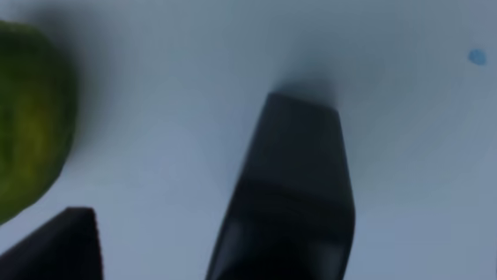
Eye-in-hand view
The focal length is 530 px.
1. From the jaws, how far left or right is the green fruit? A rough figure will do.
Approximately 10 cm left.
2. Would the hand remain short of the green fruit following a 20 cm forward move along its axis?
No.
